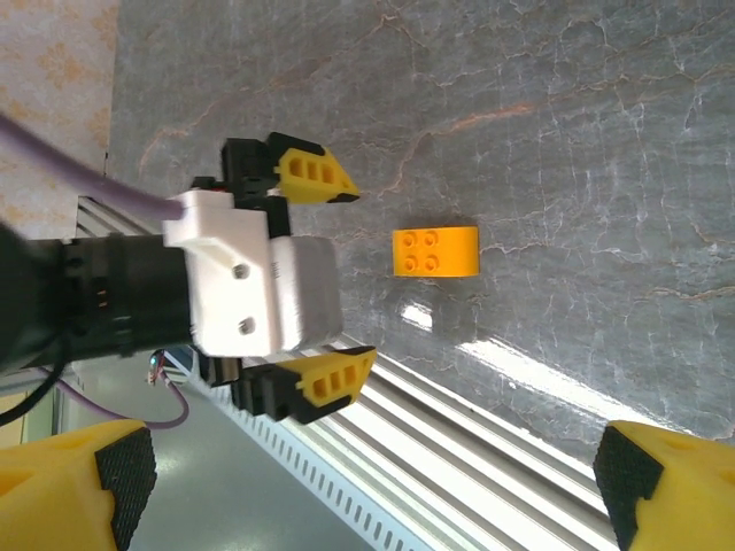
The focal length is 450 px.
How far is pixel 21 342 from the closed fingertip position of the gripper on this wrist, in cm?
10.2

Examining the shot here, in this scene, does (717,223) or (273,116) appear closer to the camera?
(717,223)

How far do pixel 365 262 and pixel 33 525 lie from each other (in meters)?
0.296

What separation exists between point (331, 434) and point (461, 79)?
0.300 metres

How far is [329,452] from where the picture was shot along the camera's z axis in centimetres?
39.3

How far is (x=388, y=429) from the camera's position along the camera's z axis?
35.2 centimetres

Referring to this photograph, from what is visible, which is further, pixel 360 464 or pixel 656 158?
pixel 360 464

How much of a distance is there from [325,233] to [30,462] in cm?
31.1

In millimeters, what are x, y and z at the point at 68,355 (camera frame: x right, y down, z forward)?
(-125, 34, 183)

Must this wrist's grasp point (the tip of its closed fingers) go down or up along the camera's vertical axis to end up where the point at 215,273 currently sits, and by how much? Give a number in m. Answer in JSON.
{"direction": "up", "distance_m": 0.034}

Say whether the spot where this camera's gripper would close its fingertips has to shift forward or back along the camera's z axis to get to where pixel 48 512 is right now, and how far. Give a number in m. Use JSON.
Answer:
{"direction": "back", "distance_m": 0.028}

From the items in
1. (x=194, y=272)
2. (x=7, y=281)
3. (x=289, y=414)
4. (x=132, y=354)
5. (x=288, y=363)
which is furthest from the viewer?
(x=288, y=363)

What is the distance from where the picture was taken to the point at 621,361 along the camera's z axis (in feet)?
0.809

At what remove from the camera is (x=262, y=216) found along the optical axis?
0.161 m

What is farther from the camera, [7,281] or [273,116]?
[273,116]

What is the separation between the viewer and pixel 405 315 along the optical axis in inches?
13.09

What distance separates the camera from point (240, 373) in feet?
0.710

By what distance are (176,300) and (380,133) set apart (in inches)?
7.97

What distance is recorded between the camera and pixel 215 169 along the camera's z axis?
46.6 cm

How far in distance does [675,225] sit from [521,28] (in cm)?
14.4

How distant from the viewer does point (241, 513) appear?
0.485 m

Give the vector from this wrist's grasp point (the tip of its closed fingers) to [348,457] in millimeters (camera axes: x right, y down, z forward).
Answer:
(-20, 122, 285)

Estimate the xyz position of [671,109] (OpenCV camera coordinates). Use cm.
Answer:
(15.1, -8.2, 22.4)

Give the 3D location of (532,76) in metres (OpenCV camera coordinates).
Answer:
(0.095, -0.116, 0.265)

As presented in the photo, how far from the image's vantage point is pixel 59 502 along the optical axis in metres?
0.067

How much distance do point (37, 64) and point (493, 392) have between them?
70.8cm

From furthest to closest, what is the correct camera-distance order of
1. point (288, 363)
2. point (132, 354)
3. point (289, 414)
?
point (288, 363) > point (289, 414) > point (132, 354)
